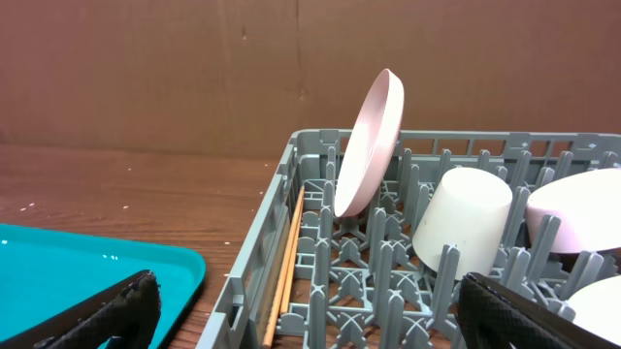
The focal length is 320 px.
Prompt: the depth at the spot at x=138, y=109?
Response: 663 mm

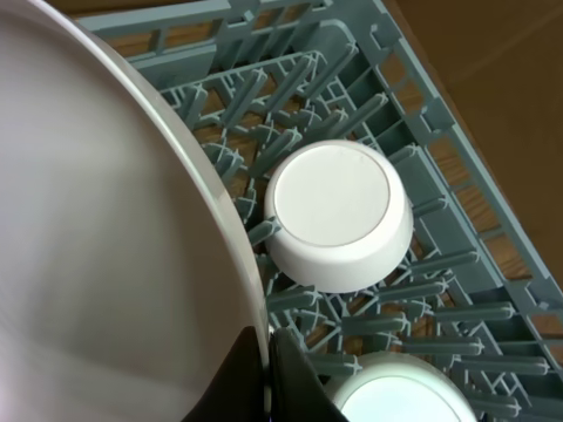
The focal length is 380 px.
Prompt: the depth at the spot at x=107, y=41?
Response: 241 mm

